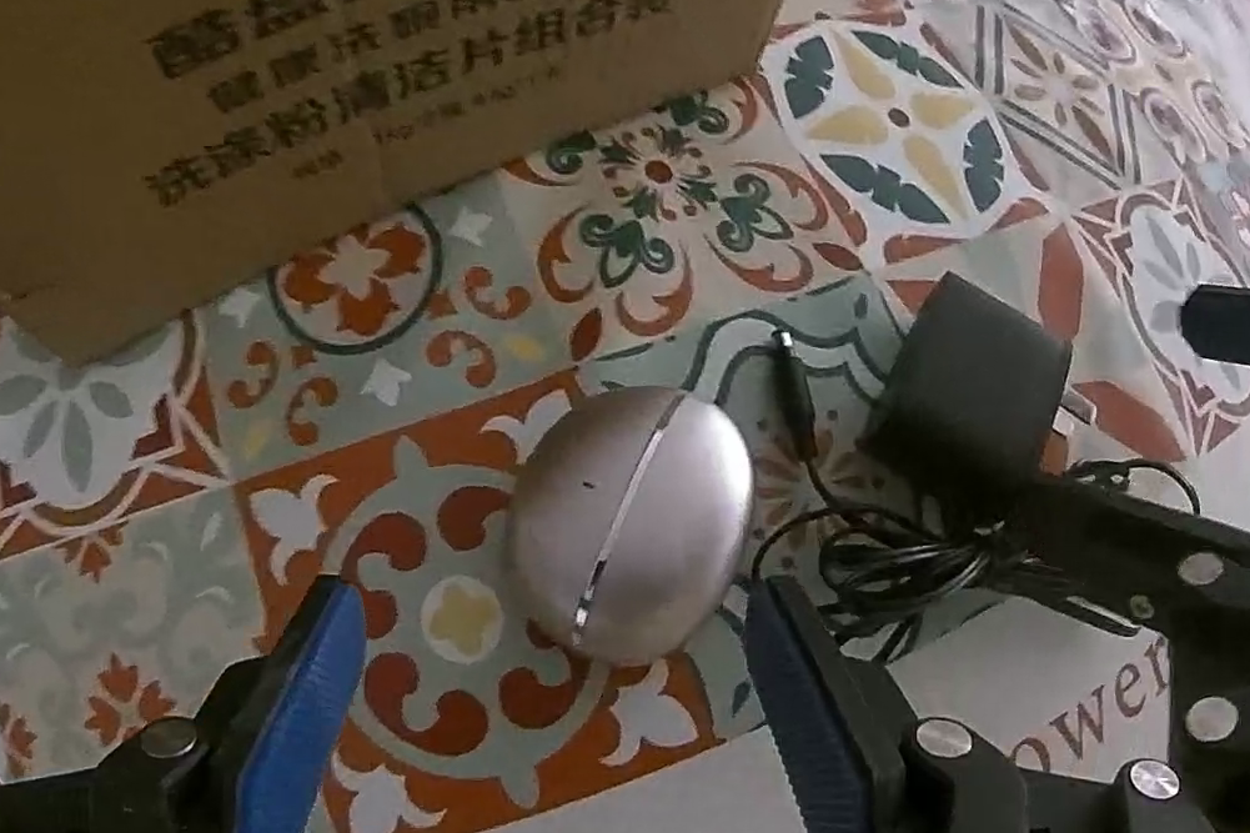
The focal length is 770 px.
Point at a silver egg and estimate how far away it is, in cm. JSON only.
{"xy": [629, 525], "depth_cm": 15.4}
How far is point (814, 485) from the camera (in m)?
0.18
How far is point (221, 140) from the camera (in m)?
0.15
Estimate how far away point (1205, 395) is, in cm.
19.7
